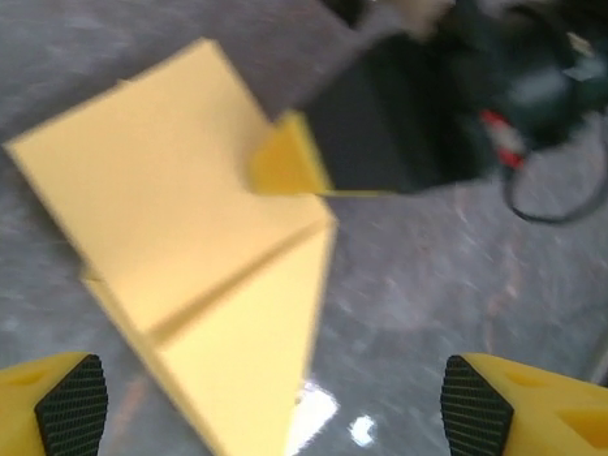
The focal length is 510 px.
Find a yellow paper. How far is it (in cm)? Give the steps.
Position in the image: (208, 270)
Opposite edges: (123, 333), (319, 202)
Apparent size = sqrt((319 - 123)^2 + (333 - 202)^2) = 236 px
Real size ≈ 10.2 cm
Depth = focal length * real size / apparent size = 510 * 10.2 / 236 = 22.0 cm
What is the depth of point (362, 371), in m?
0.27
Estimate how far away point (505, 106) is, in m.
0.17
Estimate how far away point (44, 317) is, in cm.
20.5
